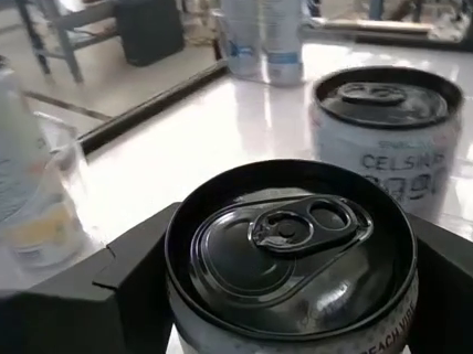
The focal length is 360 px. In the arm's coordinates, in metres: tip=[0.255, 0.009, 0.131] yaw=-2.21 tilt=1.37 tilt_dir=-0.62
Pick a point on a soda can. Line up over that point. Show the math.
Soda can: at (292, 255)
Going straight down, the gripper lands at: (286, 220)
Offset right in the picture ≈ -0.001 m
Offset up in the picture ≈ -0.034 m
Picture right, in the arm's axes = (cos(yaw), sin(yaw)) = (cos(-2.21), sin(-2.21)) = (-0.597, -0.803)
Picture up, in the arm's axes = (-sin(yaw), cos(yaw)) = (0.803, -0.597)
Move = offset right × picture right + offset up × picture up = -0.001 × (-0.597, -0.803) + (-0.034) × (0.803, -0.597) = (-0.027, 0.021) m
New position = tip + move = (0.255, 0.009) + (-0.027, 0.021) = (0.228, 0.030) m
Distance to move = √((-0.027)² + 0.021²) = 0.034 m
Lined up already (within 0.02 m)? 0.034 ≥ 0.02, so no
